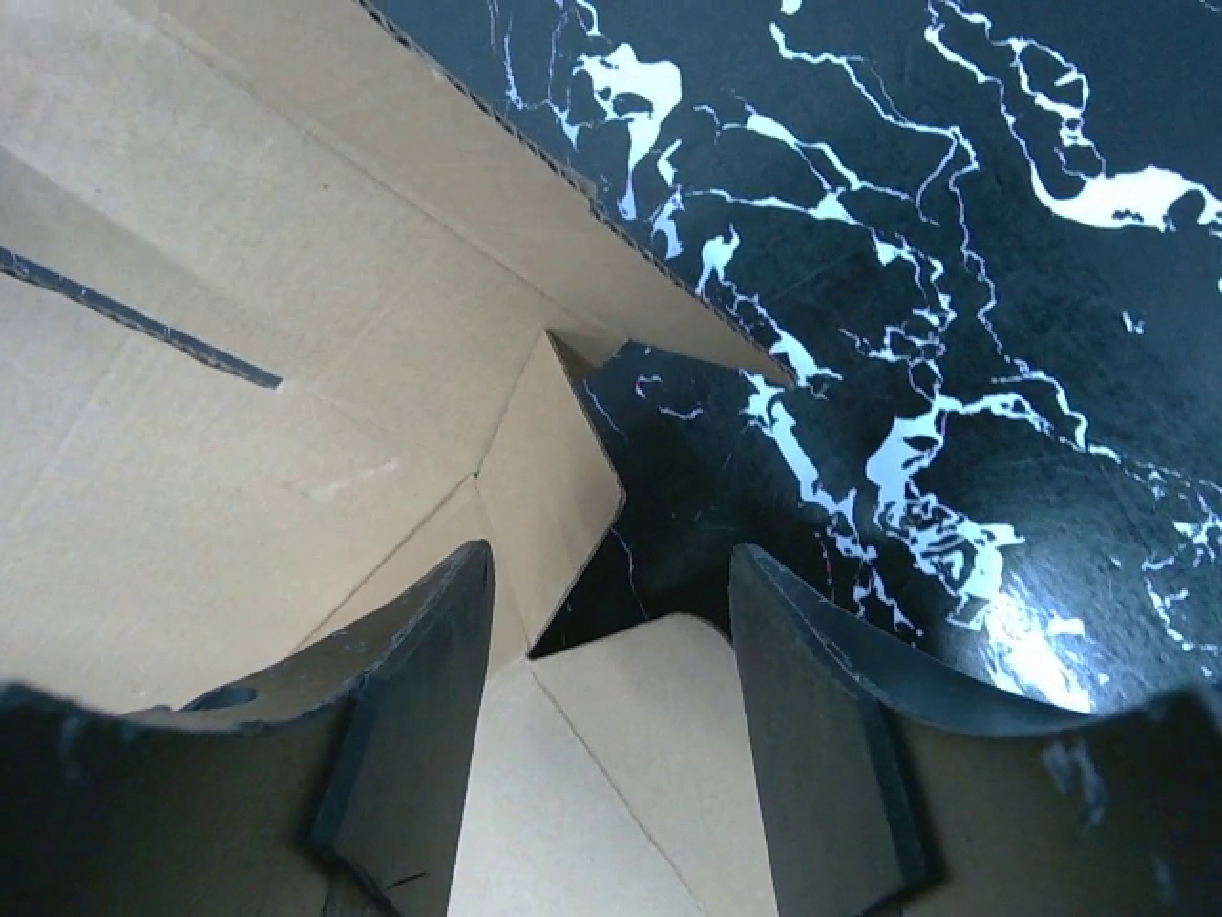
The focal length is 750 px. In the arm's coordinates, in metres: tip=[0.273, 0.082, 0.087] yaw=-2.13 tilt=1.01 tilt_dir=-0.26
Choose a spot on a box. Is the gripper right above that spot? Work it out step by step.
Box: pixel (291, 373)
Going straight down, the gripper lands at: (724, 550)
Error right in the picture ≈ -0.082 m
Error up in the picture ≈ 0.044 m
Picture right, in the arm's axes = (cos(yaw), sin(yaw)) = (cos(-2.13), sin(-2.13)) = (-0.531, -0.848)
Picture up, in the arm's axes = (-sin(yaw), cos(yaw)) = (0.848, -0.531)
Move = error right × picture right + error up × picture up = -0.082 × (-0.531, -0.848) + 0.044 × (0.848, -0.531) = (0.081, 0.046) m
Goal = tip + move = (0.273, 0.082) + (0.081, 0.046) = (0.354, 0.128) m
Length of the move = √(0.081² + 0.046²) = 0.093 m
Lined up (within 0.02 m)? 0.093 ≥ 0.02, so no
